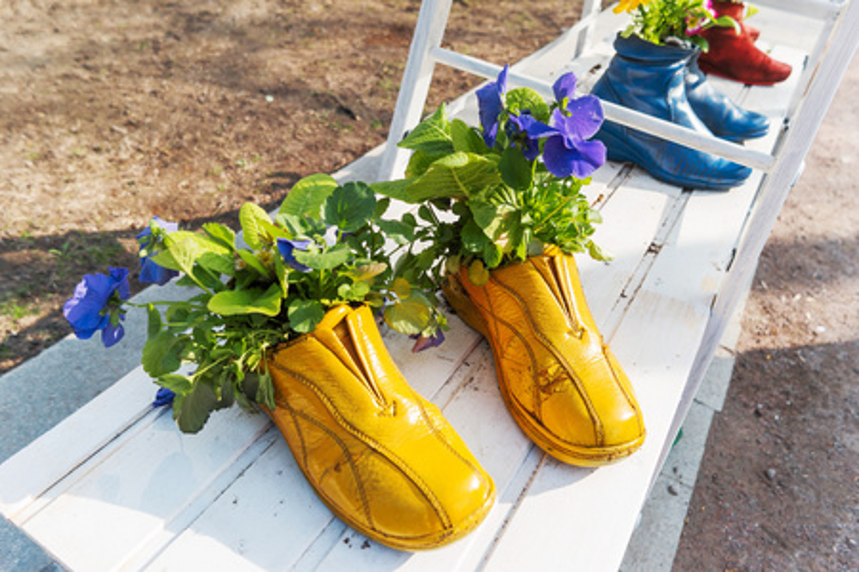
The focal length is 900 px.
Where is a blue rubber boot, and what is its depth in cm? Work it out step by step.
Position in the image: (665, 102)
Opposite edges: (615, 40), (703, 189)
Size in the image = √((703 − 615)² + (189 − 40)²) = 173 px
True size ≈ 20.7 cm
Distance = focal length × true size / size in the image = 900 × 20.7 / 173 = 107.7 cm
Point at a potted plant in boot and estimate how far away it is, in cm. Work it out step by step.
Position in the image: (304, 355)
Opposite edges: (155, 222), (480, 519)
Size in the image = √((480 − 155)² + (519 − 222)²) = 440 px
True size ≈ 33.4 cm
Distance = focal length × true size / size in the image = 900 × 33.4 / 440 = 68.3 cm
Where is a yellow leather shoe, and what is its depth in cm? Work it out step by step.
Position in the image: (375, 437)
Opposite edges: (296, 340), (455, 538)
Size in the image = √((455 − 296)² + (538 − 340)²) = 254 px
True size ≈ 19.0 cm
Distance = focal length × true size / size in the image = 900 × 19.0 / 254 = 67.3 cm
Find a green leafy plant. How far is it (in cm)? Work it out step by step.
Position in the image: (254, 294)
Opposite edges: (79, 336), (399, 229)
Size in the image = √((399 − 79)² + (336 − 229)²) = 337 px
True size ≈ 26.0 cm
Distance = focal length × true size / size in the image = 900 × 26.0 / 337 = 69.4 cm
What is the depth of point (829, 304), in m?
1.417
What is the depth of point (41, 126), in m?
1.456
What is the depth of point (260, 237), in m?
0.700
